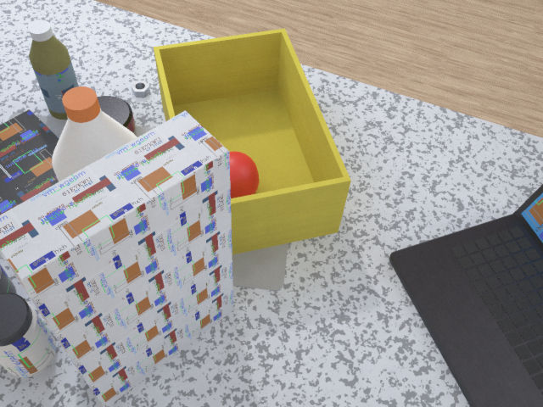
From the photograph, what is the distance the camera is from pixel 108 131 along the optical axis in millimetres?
546

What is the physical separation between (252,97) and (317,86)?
116 millimetres

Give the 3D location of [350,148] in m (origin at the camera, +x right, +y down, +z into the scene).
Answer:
(0.124, -0.086, 0.913)

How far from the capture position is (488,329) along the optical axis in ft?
2.404

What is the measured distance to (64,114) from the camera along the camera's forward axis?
0.913m

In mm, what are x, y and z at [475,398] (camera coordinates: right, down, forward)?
(239, 228, 682)

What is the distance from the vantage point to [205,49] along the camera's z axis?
87.0cm

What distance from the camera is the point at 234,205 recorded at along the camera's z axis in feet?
2.294

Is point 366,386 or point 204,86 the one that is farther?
point 204,86

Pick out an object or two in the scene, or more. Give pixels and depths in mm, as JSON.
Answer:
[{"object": "bottle", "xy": [51, 67], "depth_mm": 836}]

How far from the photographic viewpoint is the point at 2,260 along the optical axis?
77.4 cm

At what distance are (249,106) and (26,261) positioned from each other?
1.915 ft

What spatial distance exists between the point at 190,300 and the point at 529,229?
1.614 feet

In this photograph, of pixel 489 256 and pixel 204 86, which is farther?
pixel 204 86

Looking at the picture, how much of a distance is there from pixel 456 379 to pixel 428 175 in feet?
1.035

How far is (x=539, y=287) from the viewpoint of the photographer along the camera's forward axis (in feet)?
2.526

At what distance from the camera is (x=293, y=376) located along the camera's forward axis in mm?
700
